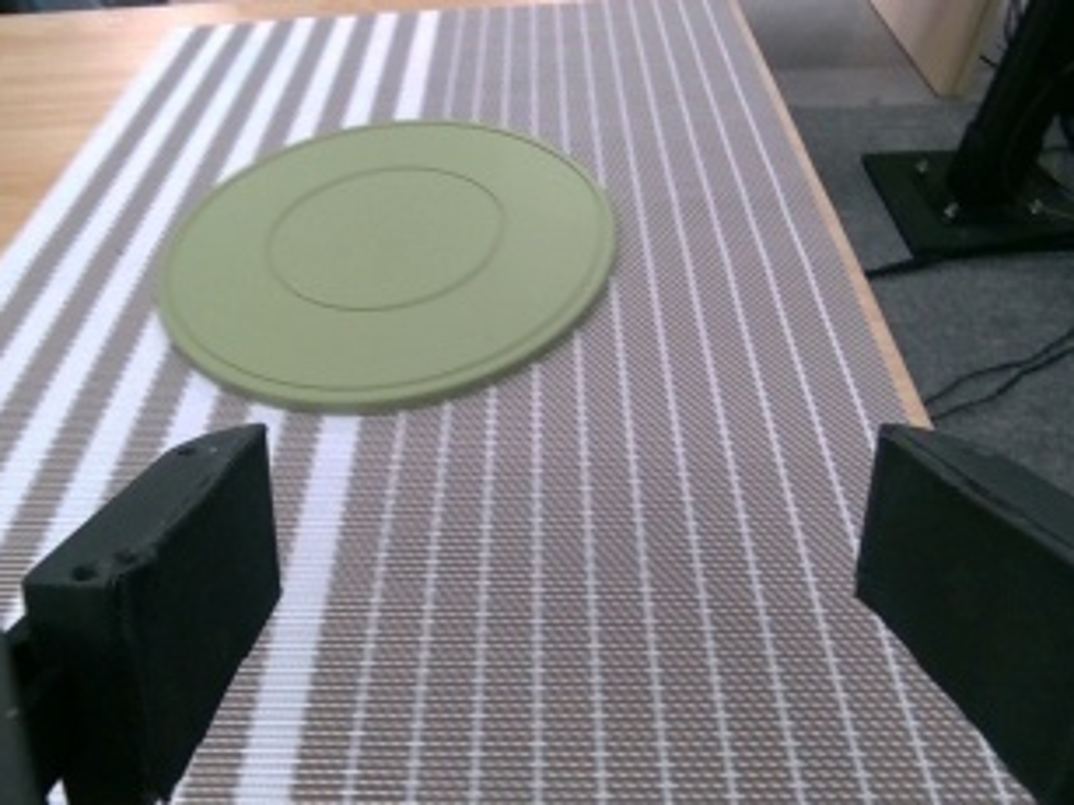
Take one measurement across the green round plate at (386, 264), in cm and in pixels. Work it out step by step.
True size ≈ 15.5 cm
Edge pixels: (157, 299), (614, 233)
Size in pixels = √((614 - 157)² + (299 - 233)²) = 462 px
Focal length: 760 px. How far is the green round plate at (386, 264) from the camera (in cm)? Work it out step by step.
Depth = focal length · true size / size in pixels = 760 · 15.5 / 462 = 25.5 cm
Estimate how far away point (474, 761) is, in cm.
15.6
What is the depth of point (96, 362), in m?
0.24
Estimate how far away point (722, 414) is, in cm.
21.1
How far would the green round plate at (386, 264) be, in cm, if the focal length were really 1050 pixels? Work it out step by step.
Depth = focal length · true size / size in pixels = 1050 · 15.5 / 462 = 35.2 cm
